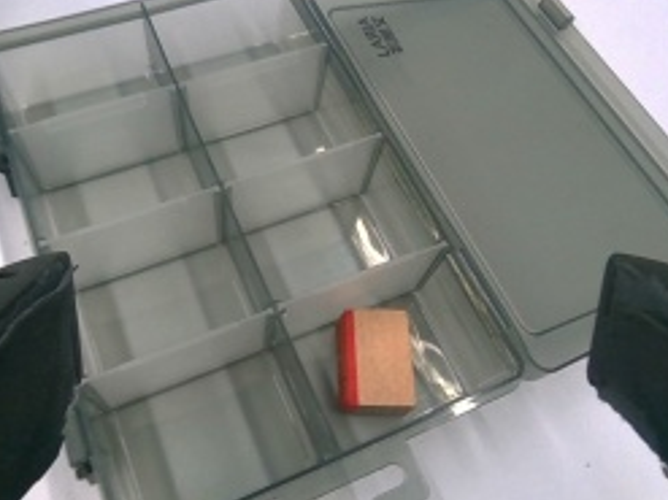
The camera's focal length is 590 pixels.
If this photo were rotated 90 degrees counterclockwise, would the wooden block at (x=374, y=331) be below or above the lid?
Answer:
below
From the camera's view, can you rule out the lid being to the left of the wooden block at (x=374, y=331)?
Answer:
yes
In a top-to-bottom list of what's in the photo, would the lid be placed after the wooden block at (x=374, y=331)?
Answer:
no
